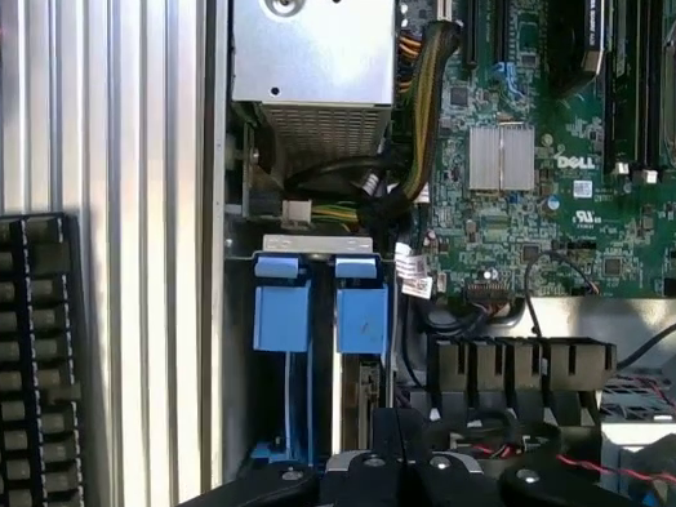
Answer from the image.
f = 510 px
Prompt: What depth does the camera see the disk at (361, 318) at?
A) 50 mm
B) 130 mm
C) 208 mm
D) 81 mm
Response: C) 208 mm

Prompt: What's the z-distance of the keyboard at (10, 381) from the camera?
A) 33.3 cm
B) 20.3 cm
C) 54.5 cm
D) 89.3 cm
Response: A) 33.3 cm

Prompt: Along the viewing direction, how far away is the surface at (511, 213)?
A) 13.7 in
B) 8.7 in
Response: A) 13.7 in

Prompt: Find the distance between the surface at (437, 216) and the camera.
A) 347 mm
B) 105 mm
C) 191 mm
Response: A) 347 mm

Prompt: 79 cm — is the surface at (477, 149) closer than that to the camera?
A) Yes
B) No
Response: A) Yes

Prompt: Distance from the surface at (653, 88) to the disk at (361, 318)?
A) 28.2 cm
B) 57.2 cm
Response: A) 28.2 cm

